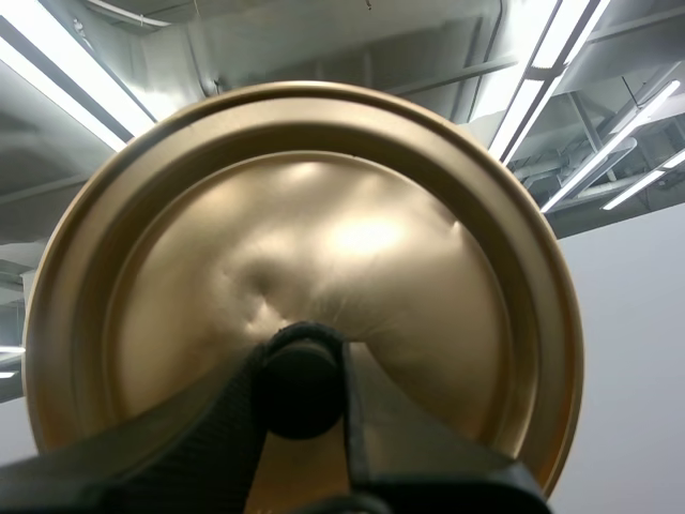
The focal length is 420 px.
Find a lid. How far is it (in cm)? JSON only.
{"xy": [276, 206], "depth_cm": 14.7}
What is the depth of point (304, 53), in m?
1.751
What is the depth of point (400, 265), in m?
0.146
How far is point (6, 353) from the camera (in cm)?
397.4
